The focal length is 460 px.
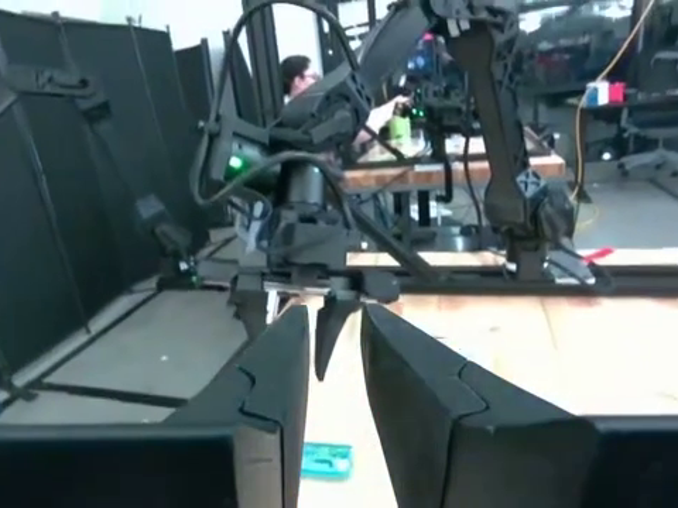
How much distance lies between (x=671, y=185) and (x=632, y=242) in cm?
145.0

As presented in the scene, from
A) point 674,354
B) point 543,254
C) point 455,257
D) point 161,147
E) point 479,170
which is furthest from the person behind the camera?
point 161,147

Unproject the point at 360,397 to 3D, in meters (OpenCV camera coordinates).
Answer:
(0.022, 0.154, 0.502)

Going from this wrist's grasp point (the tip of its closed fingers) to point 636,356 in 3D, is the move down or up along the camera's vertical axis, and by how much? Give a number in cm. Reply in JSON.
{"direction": "down", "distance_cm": 9.3}

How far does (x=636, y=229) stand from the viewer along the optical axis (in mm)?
3001

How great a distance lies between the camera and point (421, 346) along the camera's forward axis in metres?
0.086

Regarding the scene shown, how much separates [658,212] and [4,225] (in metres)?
3.927

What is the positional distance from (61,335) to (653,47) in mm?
4504

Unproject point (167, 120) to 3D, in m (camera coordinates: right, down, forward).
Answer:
(-1.297, -1.007, 3.375)

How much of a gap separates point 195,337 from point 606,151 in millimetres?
3713

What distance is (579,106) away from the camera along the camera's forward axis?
3.663 meters

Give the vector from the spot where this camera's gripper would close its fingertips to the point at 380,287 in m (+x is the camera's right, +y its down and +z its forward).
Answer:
(0.036, 0.012, 0.320)

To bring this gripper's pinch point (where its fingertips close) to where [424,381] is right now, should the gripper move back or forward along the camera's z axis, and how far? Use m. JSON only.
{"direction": "back", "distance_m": 0.035}

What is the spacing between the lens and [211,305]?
9.122ft

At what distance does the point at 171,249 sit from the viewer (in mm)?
827

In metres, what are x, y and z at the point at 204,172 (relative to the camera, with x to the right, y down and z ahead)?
(-0.116, -0.070, 0.388)

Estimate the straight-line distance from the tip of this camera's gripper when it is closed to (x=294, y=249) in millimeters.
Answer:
260

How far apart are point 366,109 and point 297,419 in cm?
40.6

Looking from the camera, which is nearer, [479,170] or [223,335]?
[479,170]

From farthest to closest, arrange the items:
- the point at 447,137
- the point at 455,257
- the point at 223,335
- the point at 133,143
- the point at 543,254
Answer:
the point at 133,143, the point at 223,335, the point at 447,137, the point at 455,257, the point at 543,254

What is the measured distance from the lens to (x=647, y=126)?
12.829ft

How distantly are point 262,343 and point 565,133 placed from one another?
426.8 centimetres

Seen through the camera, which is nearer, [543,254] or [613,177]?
[543,254]

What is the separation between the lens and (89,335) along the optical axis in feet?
8.271

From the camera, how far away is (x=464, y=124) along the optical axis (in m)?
1.701

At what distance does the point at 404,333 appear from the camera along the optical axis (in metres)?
0.092

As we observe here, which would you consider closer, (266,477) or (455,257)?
(266,477)
